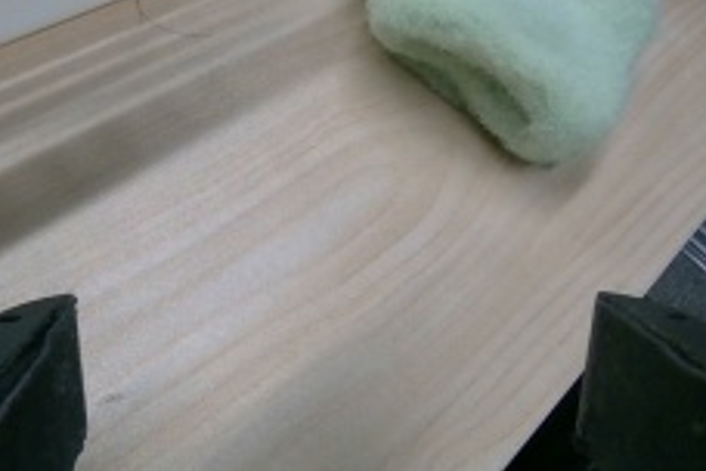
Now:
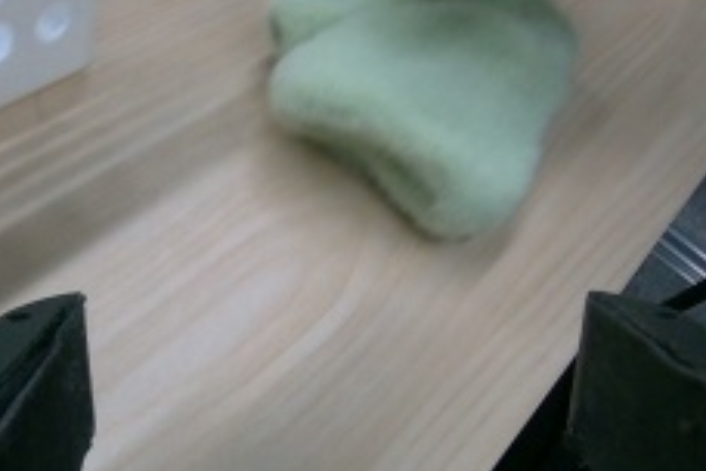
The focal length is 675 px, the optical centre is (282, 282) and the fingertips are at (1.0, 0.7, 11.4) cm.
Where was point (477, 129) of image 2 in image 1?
[574, 54]
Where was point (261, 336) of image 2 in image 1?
[357, 240]
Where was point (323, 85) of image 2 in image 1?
out of view
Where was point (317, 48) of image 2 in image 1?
out of view
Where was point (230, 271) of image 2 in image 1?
[327, 177]
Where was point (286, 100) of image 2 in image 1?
[388, 14]
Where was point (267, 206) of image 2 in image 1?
[361, 119]
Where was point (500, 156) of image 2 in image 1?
[594, 82]
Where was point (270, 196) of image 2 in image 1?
[364, 111]
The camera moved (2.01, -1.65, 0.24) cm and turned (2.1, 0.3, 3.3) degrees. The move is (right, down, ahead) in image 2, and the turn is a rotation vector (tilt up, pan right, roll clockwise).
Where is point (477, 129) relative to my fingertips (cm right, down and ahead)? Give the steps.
Same point in image 1: (574, 54)
Lens distortion: small
Corrected for the turn = (574, 54) rotated by (-2.1, -0.3, -3.3) degrees = (554, 66)
Disparity in x = 554 - 477 = 77 px
Pixels from centre = 554 - 282 = 272 px
Depth = (focal length * move right - pixels from centre * move ahead) / disparity = (675 * 2.01 - 272 * 0.24) / 77 = (1356.75 - 65.28) / 77 = 1291.47 / 77 = 16.8 cm
Right of the camera = (x - centre x) * depth / focal length = (477 - 282) * 16.8 / 675 = 4.9 cm
Down from the camera = (y - centre y) * depth / focal length = (129 - 282) * 16.8 / 675 = -3.8 cm
Offset = (right, down, depth) - fingertips = (4.9, -3.8, 16.8) - (1.0, 0.7, 11.4) = (3.9, -4.5, 5.4) cm
Between the fingers? no
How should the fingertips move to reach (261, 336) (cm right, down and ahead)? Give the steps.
Same point in image 1: (357, 240)
Lens distortion: small
Corrected for the turn = (357, 240) rotated by (-2.1, -0.3, -3.3) degrees = (351, 261)
Disparity in x = 351 - 261 = 90 px
Pixels from centre = 351 - 282 = 69 px
Depth = (focal length * move right - pixels from centre * move ahead) / disparity = (675 * 2.01 - 69 * 0.24) / 90 = (1356.75 - 16.56) / 90 = 1340.19 / 90 = 14.9 cm
Right of the camera = (x - centre x) * depth / focal length = (261 - 282) * 14.9 / 675 = -0.5 cm
Down from the camera = (y - centre y) * depth / focal length = (336 - 282) * 14.9 / 675 = 1.2 cm
Offset = (right, down, depth) - fingertips = (-0.5, 1.2, 14.9) - (1.0, 0.7, 11.4) = (-1.5, 0.5, 3.5) cm
Between the fingers? no
